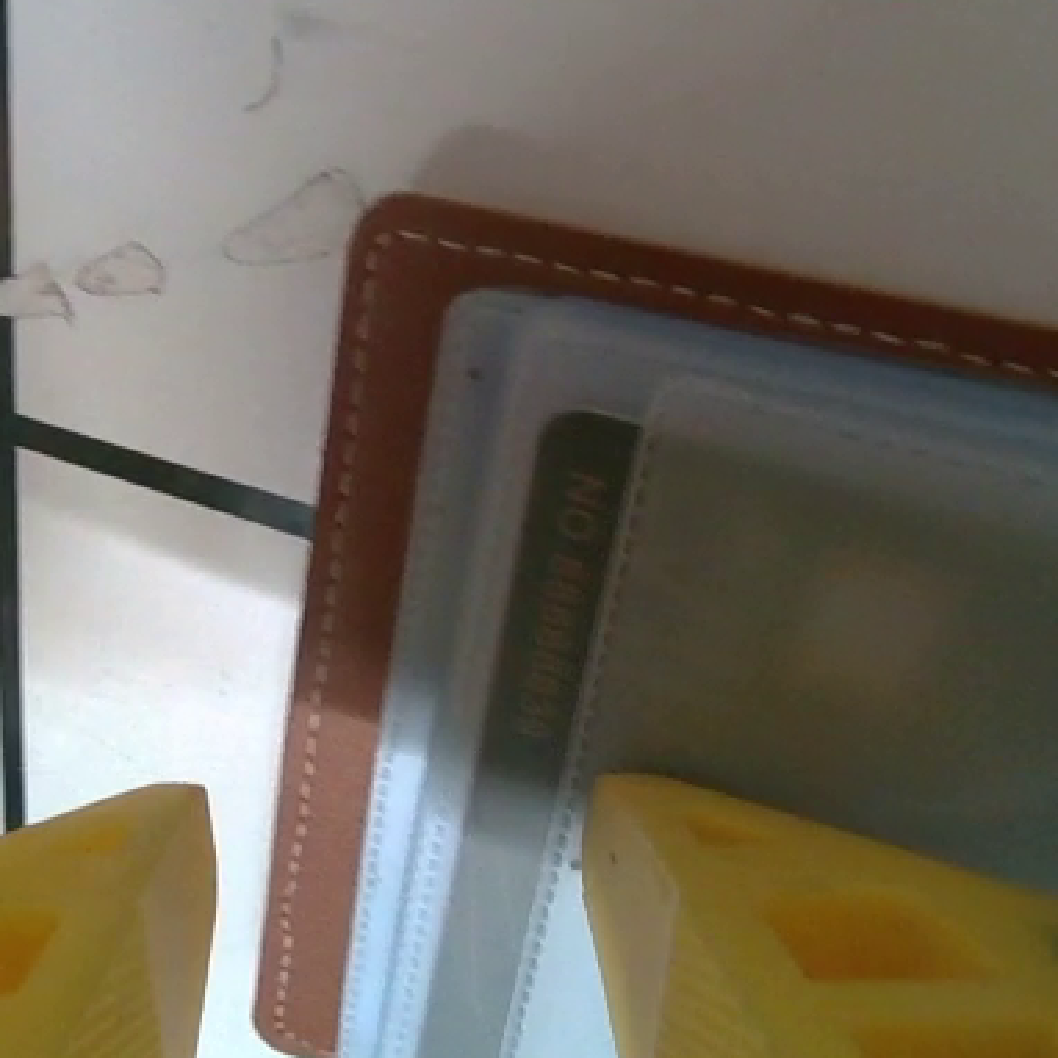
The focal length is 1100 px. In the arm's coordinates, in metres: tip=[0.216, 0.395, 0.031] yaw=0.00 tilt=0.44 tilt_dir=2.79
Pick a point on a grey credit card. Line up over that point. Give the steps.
Grey credit card: at (882, 646)
Spot straight below the gripper: (429, 803)
Offset right in the image ≈ 0.035 m
Offset up in the image ≈ 0.024 m
Image right, in the arm's axes = (cos(yaw), sin(yaw)) = (cos(0.00), sin(0.00)) = (1.000, 0.000)
Image up, in the arm's axes = (-sin(yaw), cos(yaw)) = (0.000, 1.000)
Move = offset right * image right + offset up * image up = 0.035 * (1.000, 0.000) + 0.024 * (0.000, 1.000) = (0.035, 0.024) m
Target = tip + move = (0.216, 0.395) + (0.035, 0.024) = (0.251, 0.419) m
Length of the move = sqrt(0.035^2 + 0.024^2) = 0.042 m
Lined up already (within 0.02 m)? 0.042 >= 0.02, so no
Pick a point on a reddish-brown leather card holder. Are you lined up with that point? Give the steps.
Reddish-brown leather card holder: at (355, 591)
Spot straight below the gripper: (429, 803)
Offset right in the image ≈ -0.009 m
Offset up in the image ≈ 0.017 m
Image right, in the arm's axes = (cos(yaw), sin(yaw)) = (cos(0.00), sin(0.00)) = (1.000, 0.000)
Image up, in the arm's axes = (-sin(yaw), cos(yaw)) = (0.000, 1.000)
Move = offset right * image right + offset up * image up = -0.009 * (1.000, 0.000) + 0.017 * (0.000, 1.000) = (-0.009, 0.017) m
Target = tip + move = (0.216, 0.395) + (-0.009, 0.017) = (0.207, 0.412) m
Length of the move = sqrt((-0.009)^2 + 0.017^2) = 0.019 m
Lined up (within 0.02 m)? 0.019 < 0.02, so yes
